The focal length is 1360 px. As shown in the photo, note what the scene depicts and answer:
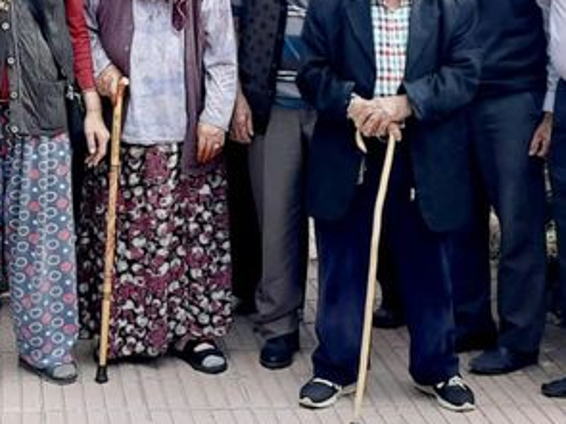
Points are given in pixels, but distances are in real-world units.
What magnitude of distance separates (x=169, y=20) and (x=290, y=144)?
2.06 ft

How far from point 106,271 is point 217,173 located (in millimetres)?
554

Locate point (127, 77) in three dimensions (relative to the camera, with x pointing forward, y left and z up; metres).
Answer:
(4.78, 0.54, 0.47)

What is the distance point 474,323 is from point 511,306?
0.74 feet

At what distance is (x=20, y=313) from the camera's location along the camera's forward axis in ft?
15.8

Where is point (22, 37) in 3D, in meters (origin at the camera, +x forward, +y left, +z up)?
(4.58, 0.89, 0.60)

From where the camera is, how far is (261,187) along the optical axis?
16.6ft

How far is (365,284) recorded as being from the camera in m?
4.81

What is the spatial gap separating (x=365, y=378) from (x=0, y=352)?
1369mm

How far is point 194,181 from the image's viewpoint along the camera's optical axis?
4958mm

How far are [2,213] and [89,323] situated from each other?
0.57 metres

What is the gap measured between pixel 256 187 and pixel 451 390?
1002 millimetres

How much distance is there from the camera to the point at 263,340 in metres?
5.32

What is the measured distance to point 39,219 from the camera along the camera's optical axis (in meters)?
4.71

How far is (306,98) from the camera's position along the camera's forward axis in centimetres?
468

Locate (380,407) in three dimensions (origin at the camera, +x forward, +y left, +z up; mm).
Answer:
(4803, -319, -659)

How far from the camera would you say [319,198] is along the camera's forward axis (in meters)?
4.68

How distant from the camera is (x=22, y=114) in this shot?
4607mm
